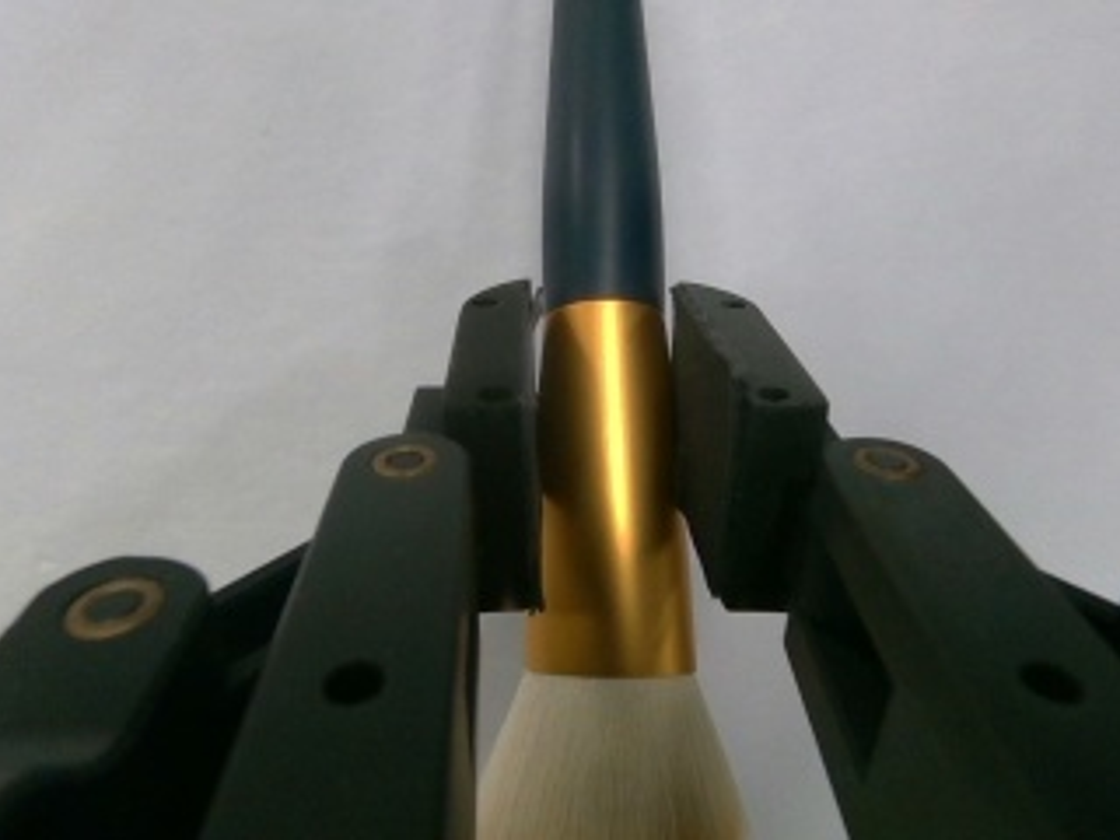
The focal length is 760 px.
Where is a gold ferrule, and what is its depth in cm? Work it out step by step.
Pixel: (607, 631)
Opposite edges: (610, 302), (610, 673)
Apparent span = 673 − 302 = 371 px
Real span ≈ 4.5 cm
Distance from the camera = focal length × real span / apparent span = 760 × 4.5 / 371 = 9.2 cm
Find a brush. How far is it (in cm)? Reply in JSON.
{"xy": [607, 768], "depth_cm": 8.0}
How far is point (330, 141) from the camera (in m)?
0.140
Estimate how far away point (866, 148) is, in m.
0.148
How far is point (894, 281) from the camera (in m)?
0.146
